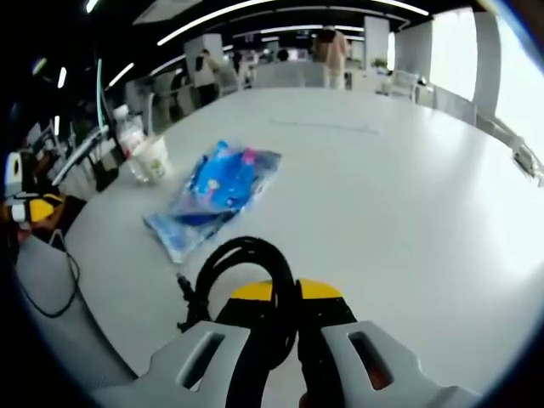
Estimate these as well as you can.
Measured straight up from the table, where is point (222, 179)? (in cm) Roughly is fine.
approximately 2 cm
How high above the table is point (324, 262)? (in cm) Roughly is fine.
approximately 0 cm
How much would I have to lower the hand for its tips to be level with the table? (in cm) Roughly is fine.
approximately 4 cm
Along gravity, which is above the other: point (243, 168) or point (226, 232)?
point (243, 168)
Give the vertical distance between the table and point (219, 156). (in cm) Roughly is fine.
approximately 4 cm
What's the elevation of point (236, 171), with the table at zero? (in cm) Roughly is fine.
approximately 2 cm
